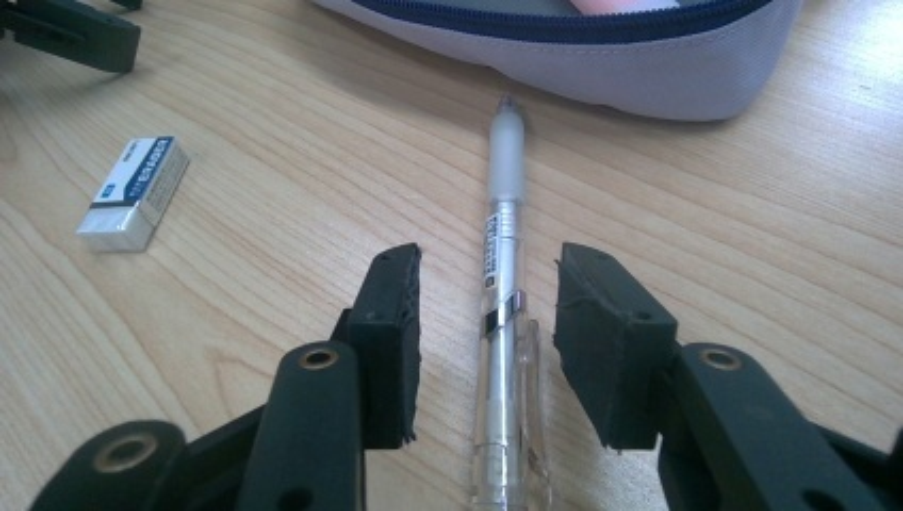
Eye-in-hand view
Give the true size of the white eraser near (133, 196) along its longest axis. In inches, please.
1.8 inches
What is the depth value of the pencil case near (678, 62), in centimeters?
13.4 centimeters
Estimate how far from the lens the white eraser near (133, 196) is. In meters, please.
0.148 meters
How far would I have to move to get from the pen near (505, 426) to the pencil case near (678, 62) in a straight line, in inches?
4.4 inches
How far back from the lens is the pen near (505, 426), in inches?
4.0 inches
